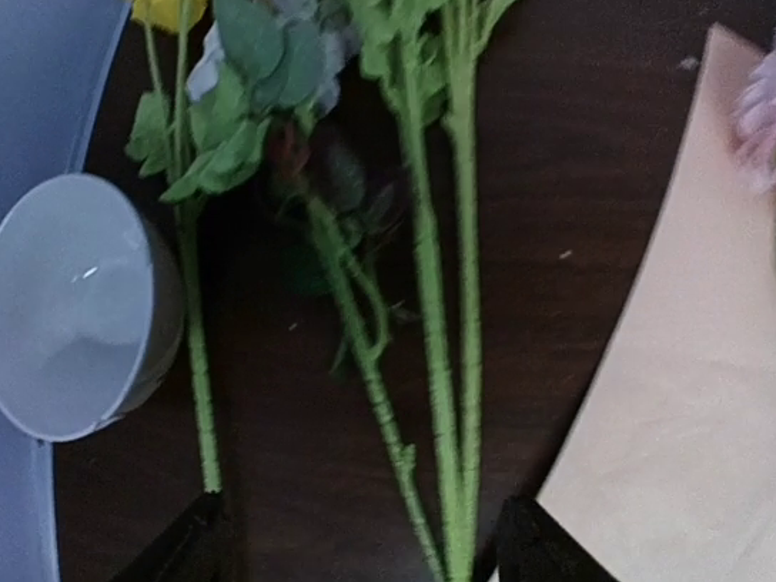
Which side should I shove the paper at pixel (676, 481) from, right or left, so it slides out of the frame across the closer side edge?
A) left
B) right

A

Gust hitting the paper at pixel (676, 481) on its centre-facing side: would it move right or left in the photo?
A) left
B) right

B

